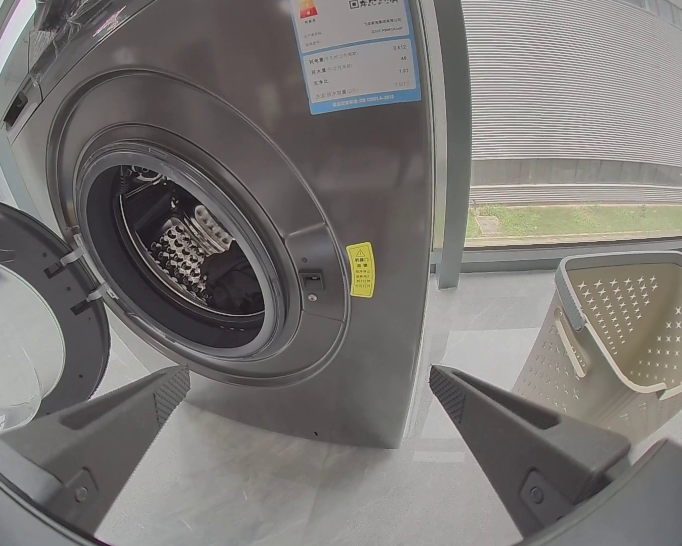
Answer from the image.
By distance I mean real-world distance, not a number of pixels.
Can you estimate how far pixel (x=195, y=447) is from pixel (x=285, y=102)? Tell me briefly.
Somewhere around 715 mm.
Report the depth value at pixel (x=195, y=447). Tell me briefly.
About 502 mm from the camera.
Could you estimate how far pixel (x=285, y=102) is from the camera? Tell me briefly.
Close to 135 mm.
Which one is closer up, pixel (x=321, y=214) or pixel (x=340, y=429)? Answer in a sentence.
Pixel (x=321, y=214) is in front.
how far away is pixel (x=373, y=355) from the camera in this shot
Answer in a sentence.
Its depth is about 279 mm.
